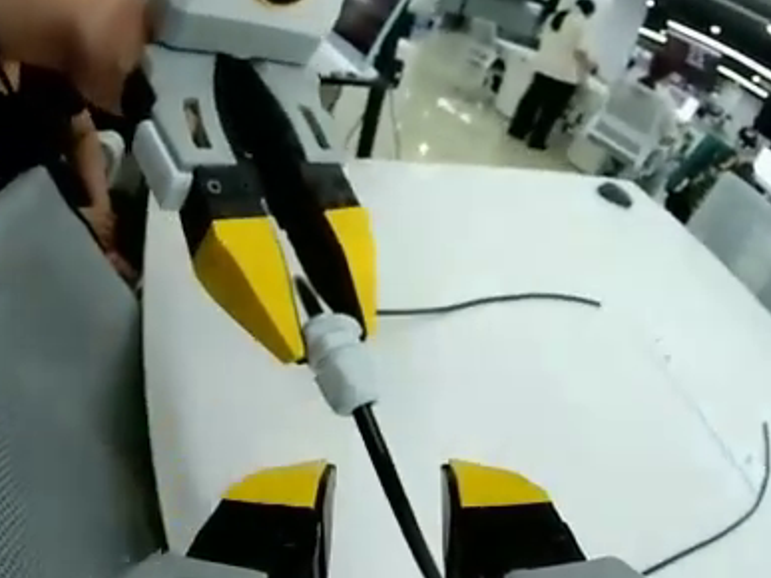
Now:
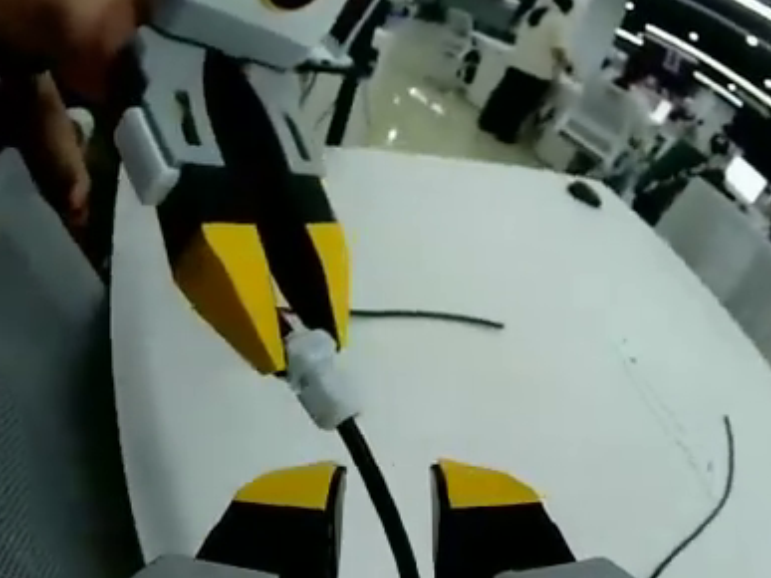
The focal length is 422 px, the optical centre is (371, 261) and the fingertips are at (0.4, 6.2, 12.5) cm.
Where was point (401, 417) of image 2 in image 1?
[429, 414]
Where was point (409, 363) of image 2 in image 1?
[438, 361]
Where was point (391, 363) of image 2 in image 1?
[420, 360]
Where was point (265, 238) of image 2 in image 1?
[281, 229]
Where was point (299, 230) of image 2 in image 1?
[318, 218]
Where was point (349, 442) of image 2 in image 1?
[364, 433]
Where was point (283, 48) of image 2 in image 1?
[287, 42]
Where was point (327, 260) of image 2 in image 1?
[349, 246]
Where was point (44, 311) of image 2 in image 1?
[79, 328]
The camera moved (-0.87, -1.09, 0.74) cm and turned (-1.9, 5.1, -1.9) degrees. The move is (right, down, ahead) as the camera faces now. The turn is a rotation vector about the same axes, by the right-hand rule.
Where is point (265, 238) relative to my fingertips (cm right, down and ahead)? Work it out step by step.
Same point in image 1: (281, 229)
Lens distortion: small
Corrected for the turn = (281, 229) rotated by (1.9, -5.1, 1.9) degrees = (242, 210)
Parallax in y = 210 − 238 = -28 px
Pixels from centre = 210 − 261 = -51 px
Depth = (focal length × move down − pixels from centre × move ahead) / parallax = (422 × (-1.09) − (-51) × 0.74) / (-28) = (-459.98 − (-37.74)) / (-28) = -422.24 / (-28) = 15.1 cm
Right of the camera = (x − centre x) × depth / focal length = (265 − 371) × 15.1 / 422 = -3.8 cm
Down from the camera = (y − centre y) × depth / focal length = (238 − 261) × 15.1 / 422 = -0.8 cm
From the fingertips = (right, down, depth) − fingertips = (-3.8, -0.8, 15.1) − (0.4, 6.2, 12.5) = (-4.2, -7.0, 2.6) cm
Would closing now pinch that exact spot? no
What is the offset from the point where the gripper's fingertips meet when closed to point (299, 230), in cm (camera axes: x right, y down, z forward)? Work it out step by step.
Same point in image 1: (318, 218)
Lens distortion: small
Corrected for the turn = (318, 218) rotated by (1.9, -5.1, 1.9) degrees = (281, 201)
Parallax in y = 201 − 230 = -29 px
Pixels from centre = 201 − 261 = -60 px
Depth = (focal length × move down − pixels from centre × move ahead) / parallax = (422 × (-1.09) − (-60) × 0.74) / (-29) = (-459.98 − (-44.4)) / (-29) = -415.58 / (-29) = 14.3 cm
Right of the camera = (x − centre x) × depth / focal length = (299 − 371) × 14.3 / 422 = -2.4 cm
Down from the camera = (y − centre y) × depth / focal length = (230 − 261) × 14.3 / 422 = -1.1 cm
From the fingertips = (right, down, depth) − fingertips = (-2.4, -1.1, 14.3) − (0.4, 6.2, 12.5) = (-2.8, -7.3, 1.8) cm
Would closing now pinch that exact spot? no
